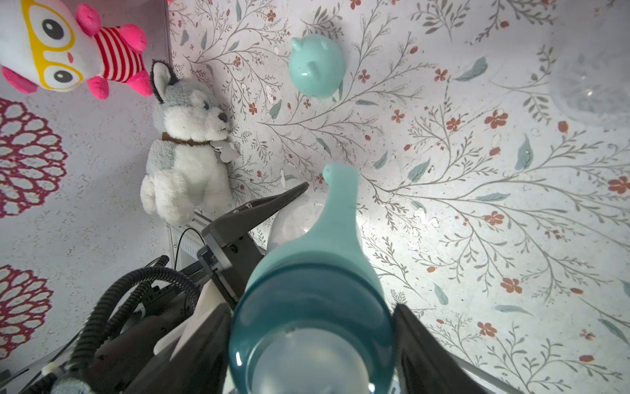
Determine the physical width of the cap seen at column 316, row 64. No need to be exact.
7 centimetres
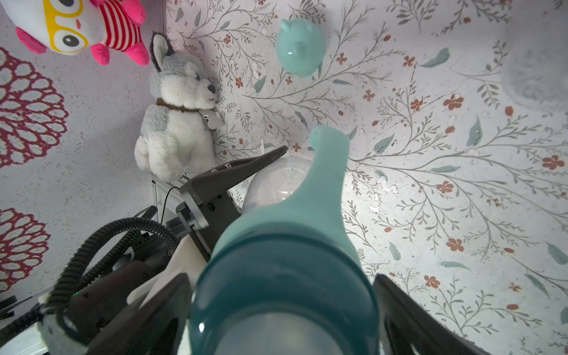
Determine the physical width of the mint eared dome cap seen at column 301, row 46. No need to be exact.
7 centimetres
